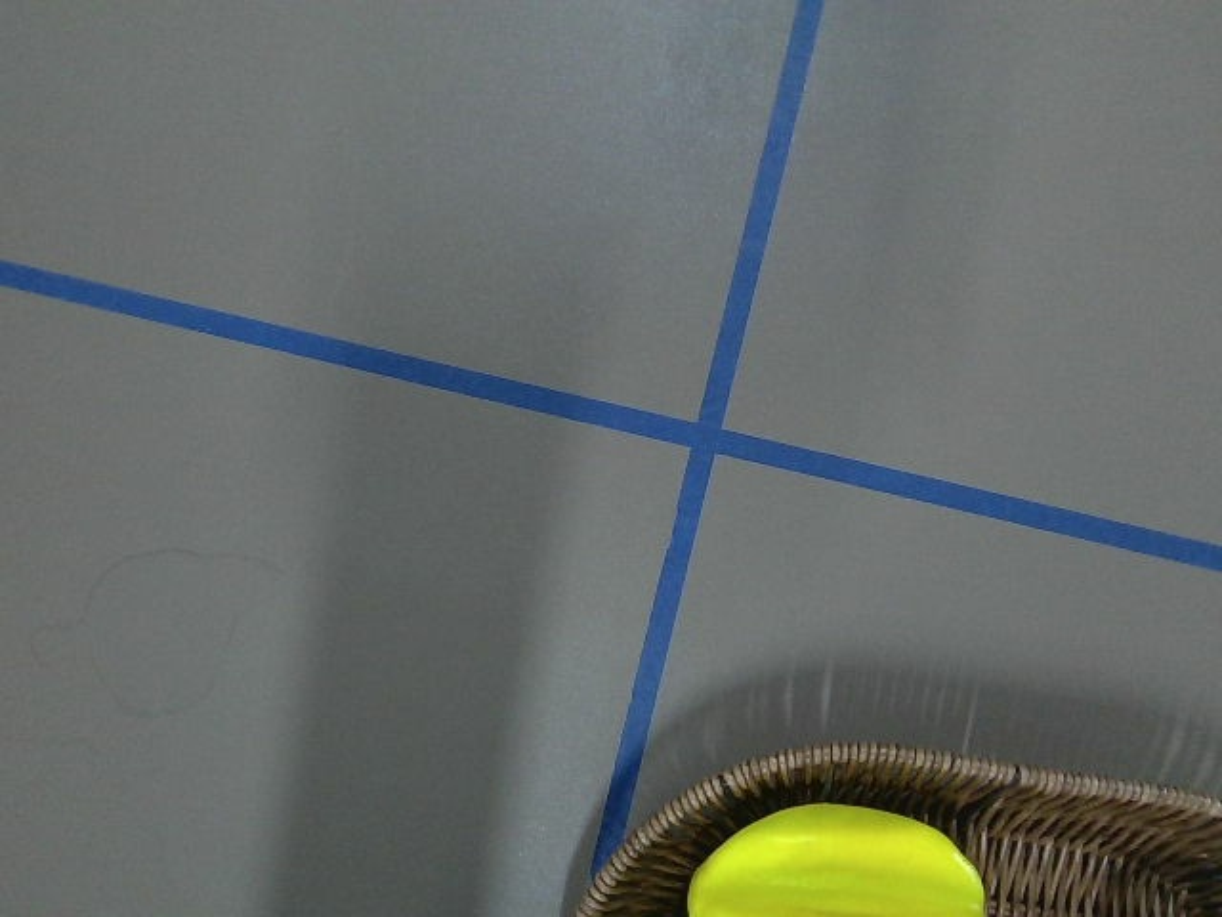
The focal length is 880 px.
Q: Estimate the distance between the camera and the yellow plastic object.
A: The yellow plastic object sits about 299 mm away.
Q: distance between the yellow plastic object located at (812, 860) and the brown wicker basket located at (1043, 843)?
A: Estimated: 105 mm.
